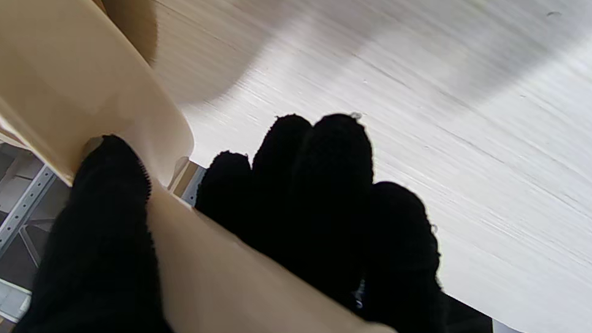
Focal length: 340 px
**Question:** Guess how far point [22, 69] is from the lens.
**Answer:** Approximately 86 millimeters

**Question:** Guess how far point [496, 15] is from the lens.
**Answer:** Approximately 123 millimeters

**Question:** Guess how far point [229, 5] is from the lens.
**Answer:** Approximately 158 millimeters

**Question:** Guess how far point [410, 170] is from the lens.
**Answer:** Approximately 238 millimeters

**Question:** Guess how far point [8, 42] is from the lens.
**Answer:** Approximately 84 millimeters

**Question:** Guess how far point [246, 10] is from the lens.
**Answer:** Approximately 157 millimeters

